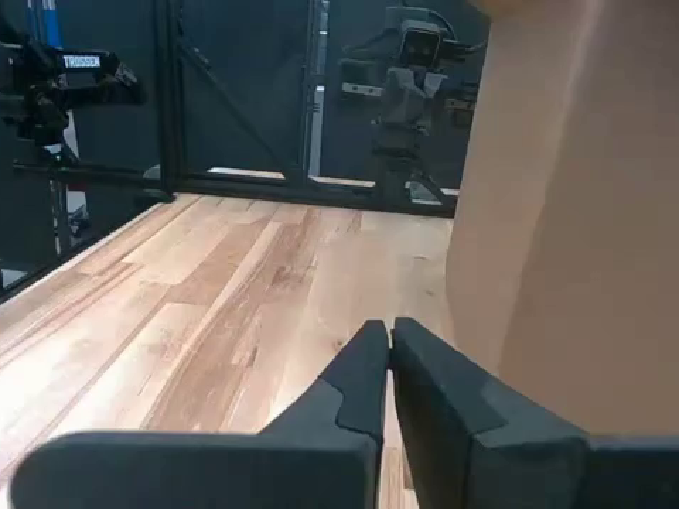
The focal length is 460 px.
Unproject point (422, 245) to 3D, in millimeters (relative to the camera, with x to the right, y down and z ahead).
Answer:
(114, -13, 634)

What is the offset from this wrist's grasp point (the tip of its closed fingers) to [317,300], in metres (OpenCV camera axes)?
(-0.033, 0.028, 0.360)

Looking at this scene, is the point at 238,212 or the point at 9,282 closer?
the point at 9,282

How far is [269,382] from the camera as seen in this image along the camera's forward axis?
34.7 centimetres

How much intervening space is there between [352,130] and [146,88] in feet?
1.113

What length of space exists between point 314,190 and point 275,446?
0.761 metres

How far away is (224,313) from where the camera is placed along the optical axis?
433mm

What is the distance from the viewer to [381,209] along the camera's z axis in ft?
2.493

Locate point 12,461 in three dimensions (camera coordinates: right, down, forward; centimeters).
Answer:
(-19.1, 12.1, 26.5)

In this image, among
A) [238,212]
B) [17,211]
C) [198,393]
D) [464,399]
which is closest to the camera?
[464,399]

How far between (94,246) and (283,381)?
1.120 feet

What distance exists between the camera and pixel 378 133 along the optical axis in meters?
0.707

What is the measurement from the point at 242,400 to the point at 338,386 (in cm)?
27.8

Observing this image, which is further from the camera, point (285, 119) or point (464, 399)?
point (285, 119)

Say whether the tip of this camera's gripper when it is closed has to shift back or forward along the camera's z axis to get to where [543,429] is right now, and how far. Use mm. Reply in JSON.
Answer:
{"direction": "back", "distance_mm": 51}

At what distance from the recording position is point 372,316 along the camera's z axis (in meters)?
0.447

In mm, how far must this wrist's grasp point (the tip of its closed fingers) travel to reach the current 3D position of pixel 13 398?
320

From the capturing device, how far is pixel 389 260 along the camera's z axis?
1.883 feet

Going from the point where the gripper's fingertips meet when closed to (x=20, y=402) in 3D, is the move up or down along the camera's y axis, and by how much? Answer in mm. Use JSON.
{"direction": "down", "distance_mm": 81}

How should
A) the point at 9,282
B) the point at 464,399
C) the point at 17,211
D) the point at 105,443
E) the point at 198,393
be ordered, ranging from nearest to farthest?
1. the point at 105,443
2. the point at 464,399
3. the point at 198,393
4. the point at 9,282
5. the point at 17,211

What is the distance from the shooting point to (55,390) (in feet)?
1.055

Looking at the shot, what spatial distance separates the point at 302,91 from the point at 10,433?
63.2 cm

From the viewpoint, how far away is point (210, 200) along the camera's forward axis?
0.748 metres

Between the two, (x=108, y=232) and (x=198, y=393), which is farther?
(x=108, y=232)

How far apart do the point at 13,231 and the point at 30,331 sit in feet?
6.426

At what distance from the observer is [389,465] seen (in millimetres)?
282

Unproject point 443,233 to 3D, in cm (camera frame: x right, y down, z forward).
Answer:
(15.4, -3.0, 67.7)
